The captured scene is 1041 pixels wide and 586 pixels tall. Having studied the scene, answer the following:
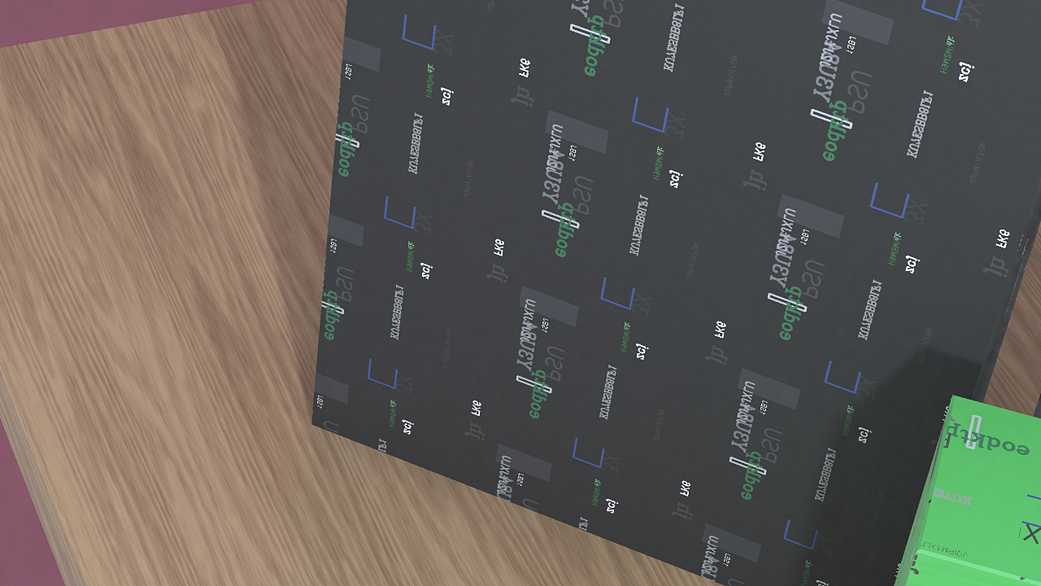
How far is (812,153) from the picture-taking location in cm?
87.9

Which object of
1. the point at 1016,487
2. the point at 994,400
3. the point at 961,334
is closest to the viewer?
the point at 1016,487

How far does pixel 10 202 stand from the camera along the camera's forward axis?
111.4cm

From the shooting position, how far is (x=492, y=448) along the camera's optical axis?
1.020 m

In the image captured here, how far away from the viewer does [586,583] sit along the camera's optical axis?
101.3 centimetres

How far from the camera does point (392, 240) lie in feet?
3.195

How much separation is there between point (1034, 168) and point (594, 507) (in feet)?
0.767

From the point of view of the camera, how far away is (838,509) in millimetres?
972

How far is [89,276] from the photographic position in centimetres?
109.1

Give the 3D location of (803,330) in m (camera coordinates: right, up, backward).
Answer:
(0.088, -0.012, -0.927)

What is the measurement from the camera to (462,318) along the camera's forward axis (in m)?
0.984

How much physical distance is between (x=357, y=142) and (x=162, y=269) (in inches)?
6.72

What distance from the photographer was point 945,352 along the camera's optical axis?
2.982 feet

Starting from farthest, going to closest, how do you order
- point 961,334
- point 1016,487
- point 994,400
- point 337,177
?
point 994,400 → point 337,177 → point 961,334 → point 1016,487

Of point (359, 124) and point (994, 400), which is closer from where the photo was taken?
point (359, 124)

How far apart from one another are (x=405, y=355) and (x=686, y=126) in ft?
0.530

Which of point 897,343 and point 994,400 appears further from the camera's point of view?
point 994,400

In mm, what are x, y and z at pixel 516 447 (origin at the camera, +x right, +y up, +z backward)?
(-2, -52, -1015)

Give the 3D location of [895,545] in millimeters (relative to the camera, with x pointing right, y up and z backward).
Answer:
(122, -82, -972)

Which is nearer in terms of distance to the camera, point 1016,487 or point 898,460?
point 1016,487

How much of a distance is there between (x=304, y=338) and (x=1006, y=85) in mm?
334

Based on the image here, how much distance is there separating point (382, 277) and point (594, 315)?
76 millimetres
